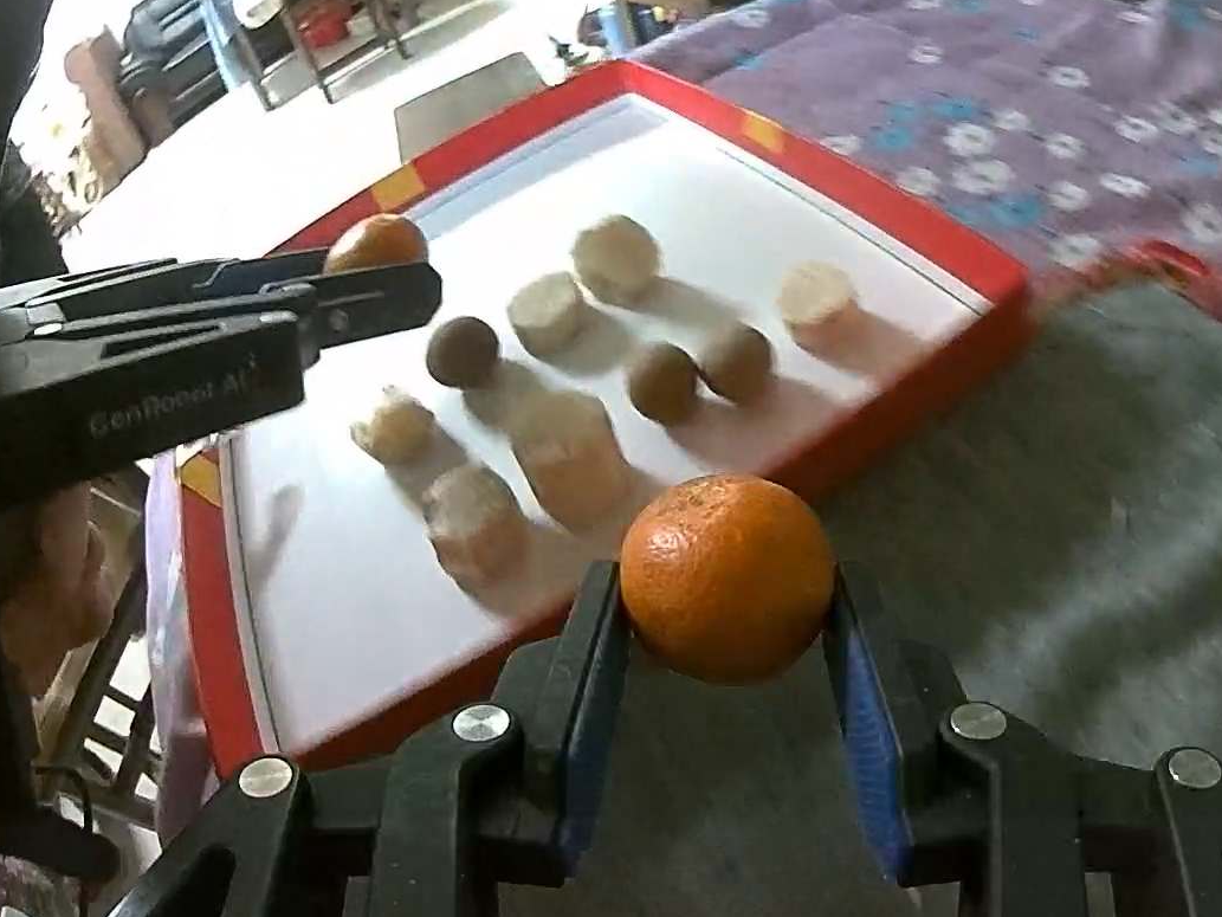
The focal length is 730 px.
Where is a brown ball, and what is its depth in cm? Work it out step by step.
Location: (736, 362)
Endpoints: (717, 394), (758, 332)
Apparent size = sqrt((758 - 717)**2 + (394 - 332)**2) = 74 px
True size ~ 2.1 cm
Distance from the camera = focal length * true size / apparent size = 730 * 2.1 / 74 = 20.7 cm
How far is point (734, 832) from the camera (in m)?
0.142
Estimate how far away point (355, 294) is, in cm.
16.1
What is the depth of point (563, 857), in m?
0.064
